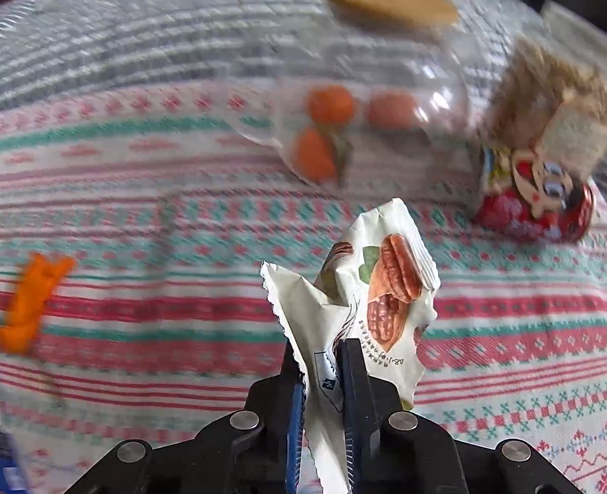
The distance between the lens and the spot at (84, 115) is 0.270 metres.
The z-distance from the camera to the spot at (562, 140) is 0.177 metres.
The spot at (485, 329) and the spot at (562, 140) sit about 0.139 metres from each other.
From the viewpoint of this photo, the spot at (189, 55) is 0.299 metres away.
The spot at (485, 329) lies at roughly 0.171 metres from the camera.
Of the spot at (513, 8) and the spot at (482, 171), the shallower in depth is the spot at (482, 171).
